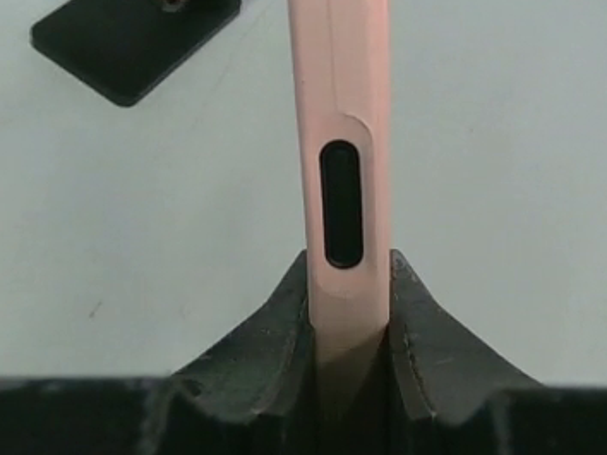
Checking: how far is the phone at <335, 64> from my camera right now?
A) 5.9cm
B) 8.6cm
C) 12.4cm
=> B
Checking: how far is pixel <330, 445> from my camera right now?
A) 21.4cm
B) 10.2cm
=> B
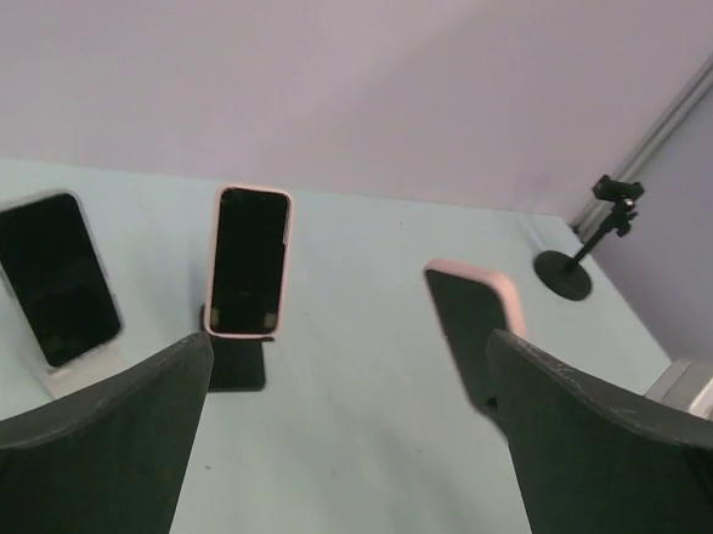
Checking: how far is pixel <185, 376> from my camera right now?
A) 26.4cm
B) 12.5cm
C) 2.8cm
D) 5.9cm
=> B
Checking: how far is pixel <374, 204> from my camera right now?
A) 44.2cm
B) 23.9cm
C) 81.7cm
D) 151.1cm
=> C
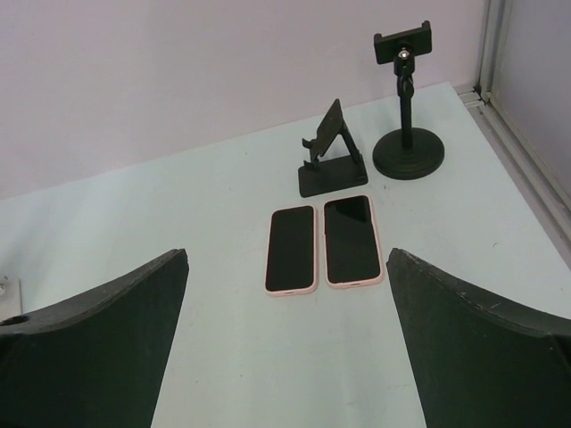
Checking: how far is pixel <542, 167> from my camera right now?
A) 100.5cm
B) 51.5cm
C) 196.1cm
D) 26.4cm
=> B
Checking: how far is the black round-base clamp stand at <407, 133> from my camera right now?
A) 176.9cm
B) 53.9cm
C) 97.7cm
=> B
